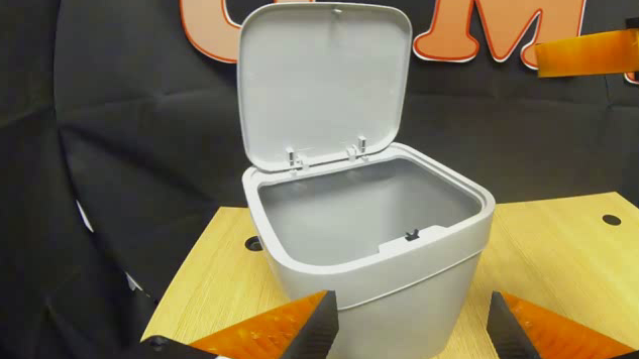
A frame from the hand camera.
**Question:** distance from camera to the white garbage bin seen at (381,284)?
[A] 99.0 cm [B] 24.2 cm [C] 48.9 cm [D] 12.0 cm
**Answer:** B

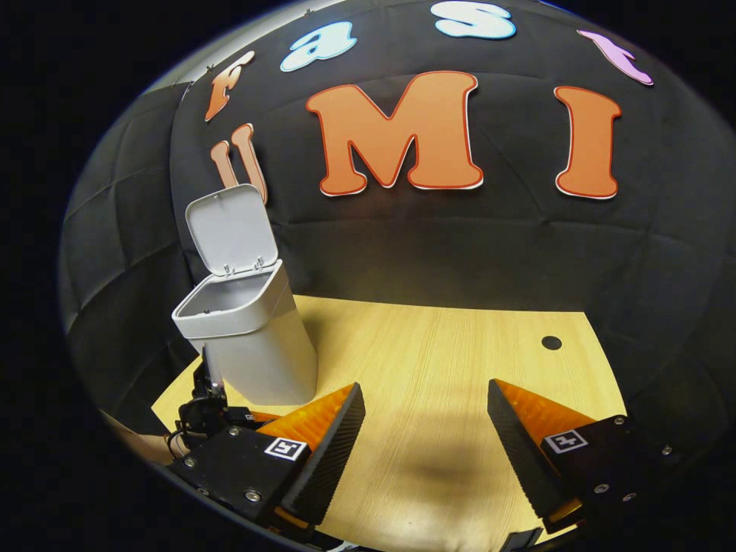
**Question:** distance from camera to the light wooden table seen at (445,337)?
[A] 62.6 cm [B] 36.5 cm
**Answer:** A

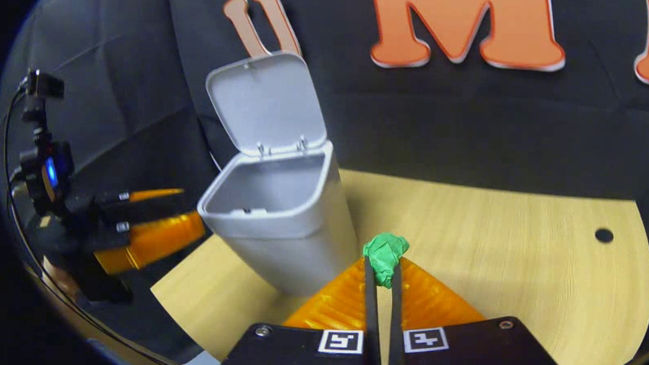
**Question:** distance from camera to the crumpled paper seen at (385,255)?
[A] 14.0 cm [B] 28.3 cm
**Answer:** A

